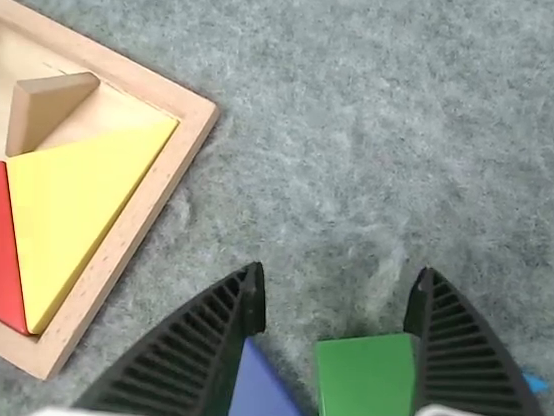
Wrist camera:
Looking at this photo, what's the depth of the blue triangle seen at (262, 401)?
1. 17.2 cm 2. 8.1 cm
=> 1
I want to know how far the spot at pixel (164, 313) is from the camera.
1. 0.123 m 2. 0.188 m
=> 2
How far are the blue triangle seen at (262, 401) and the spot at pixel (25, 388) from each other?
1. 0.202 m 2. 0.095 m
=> 2
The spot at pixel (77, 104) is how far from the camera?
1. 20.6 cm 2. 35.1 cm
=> 1
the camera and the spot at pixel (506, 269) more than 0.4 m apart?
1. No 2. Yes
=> 1
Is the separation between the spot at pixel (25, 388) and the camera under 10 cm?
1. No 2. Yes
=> 1
